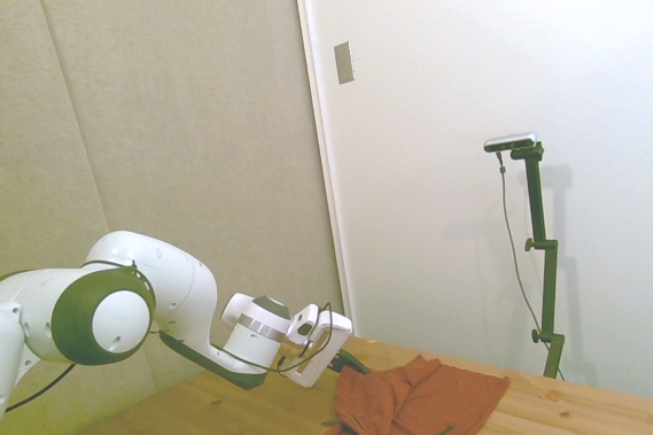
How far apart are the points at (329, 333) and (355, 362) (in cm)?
10.4
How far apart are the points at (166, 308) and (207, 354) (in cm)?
13.5
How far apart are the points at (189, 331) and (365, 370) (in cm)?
44.3
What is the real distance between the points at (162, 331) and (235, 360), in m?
0.163
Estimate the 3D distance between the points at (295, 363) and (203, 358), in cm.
28.0
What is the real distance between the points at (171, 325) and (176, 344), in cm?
4.1
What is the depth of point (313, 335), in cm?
95.1
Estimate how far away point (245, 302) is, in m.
0.888
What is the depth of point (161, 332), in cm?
69.4
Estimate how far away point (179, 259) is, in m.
0.662
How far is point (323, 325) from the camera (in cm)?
94.4
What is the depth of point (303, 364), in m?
1.003
